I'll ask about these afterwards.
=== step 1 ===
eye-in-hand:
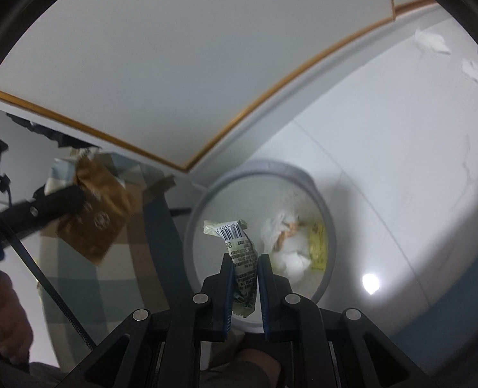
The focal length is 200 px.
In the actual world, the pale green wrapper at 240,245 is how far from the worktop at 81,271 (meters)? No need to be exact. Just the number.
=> 0.25
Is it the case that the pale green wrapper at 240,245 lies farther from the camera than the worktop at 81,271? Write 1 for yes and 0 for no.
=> 0
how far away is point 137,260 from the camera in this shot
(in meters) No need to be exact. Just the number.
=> 0.28
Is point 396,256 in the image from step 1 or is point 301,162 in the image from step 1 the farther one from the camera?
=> point 301,162 in the image from step 1
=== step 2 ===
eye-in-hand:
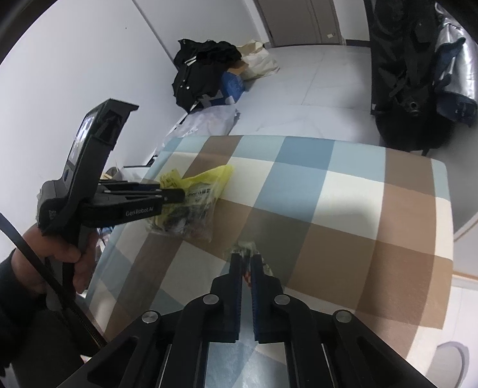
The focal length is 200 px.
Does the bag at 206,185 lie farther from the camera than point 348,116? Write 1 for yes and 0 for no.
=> 0
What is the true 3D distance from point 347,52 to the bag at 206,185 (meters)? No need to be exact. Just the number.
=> 1.93
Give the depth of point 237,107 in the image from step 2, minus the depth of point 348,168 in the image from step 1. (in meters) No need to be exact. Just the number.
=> 0.79
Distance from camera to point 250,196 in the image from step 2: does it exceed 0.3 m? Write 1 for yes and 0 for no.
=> 0
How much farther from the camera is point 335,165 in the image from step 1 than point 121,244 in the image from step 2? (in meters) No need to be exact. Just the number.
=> 0.14
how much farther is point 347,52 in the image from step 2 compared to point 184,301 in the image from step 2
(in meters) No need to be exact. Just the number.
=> 1.08
